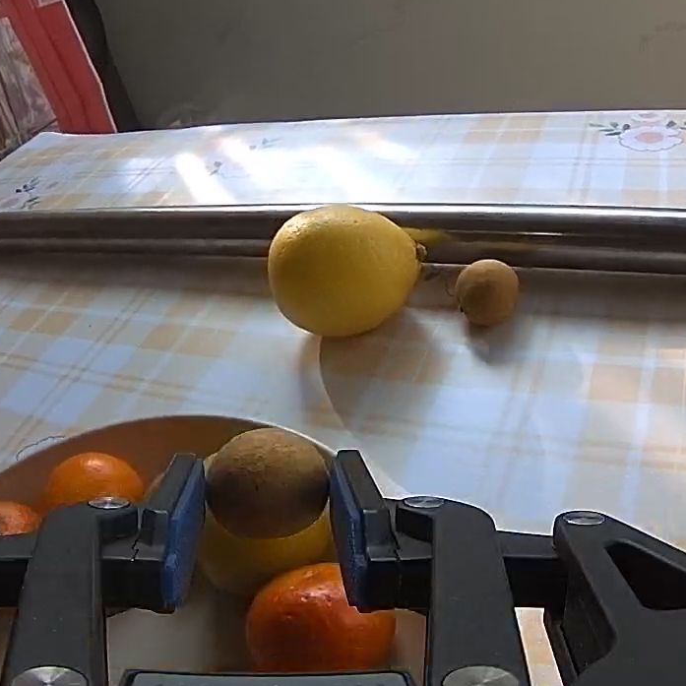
### The small brown fruit at [488, 287] or the lemon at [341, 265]: which is wider in real life? Return JSON.
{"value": "lemon"}

### In the wrist camera image, does the lemon need to be moved right or left to be at the small brown fruit at [488, 287]? Return JSON.
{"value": "right"}

